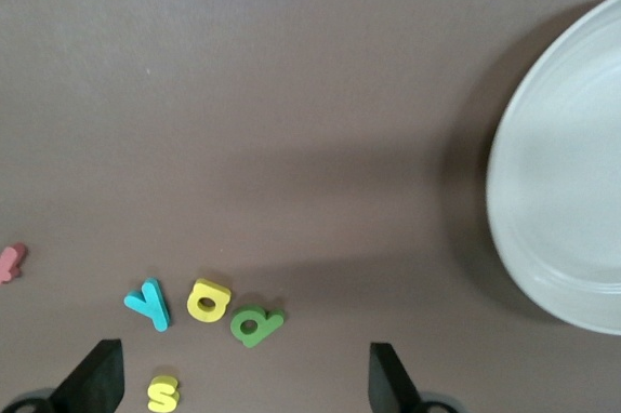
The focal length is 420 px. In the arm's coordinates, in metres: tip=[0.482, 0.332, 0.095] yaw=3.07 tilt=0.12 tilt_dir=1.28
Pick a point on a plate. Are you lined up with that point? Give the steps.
Plate: pixel (554, 159)
Going straight down, the gripper lands at: (262, 256)
Offset right in the picture ≈ 0.170 m
Offset up in the picture ≈ 0.061 m
Picture right, in the arm's axes = (cos(yaw), sin(yaw)) = (cos(3.07), sin(3.07)) = (-0.997, 0.072)
Picture up, in the arm's axes = (-sin(yaw), cos(yaw)) = (-0.072, -0.997)
Move = offset right * picture right + offset up * picture up = 0.170 * (-0.997, 0.072) + 0.061 * (-0.072, -0.997) = (-0.174, -0.049) m
Goal = tip + move = (0.482, 0.332) + (-0.174, -0.049) = (0.308, 0.283) m
Length of the move = sqrt((-0.174)^2 + (-0.049)^2) = 0.181 m
Lined up (within 0.02 m)? 0.181 >= 0.02, so no
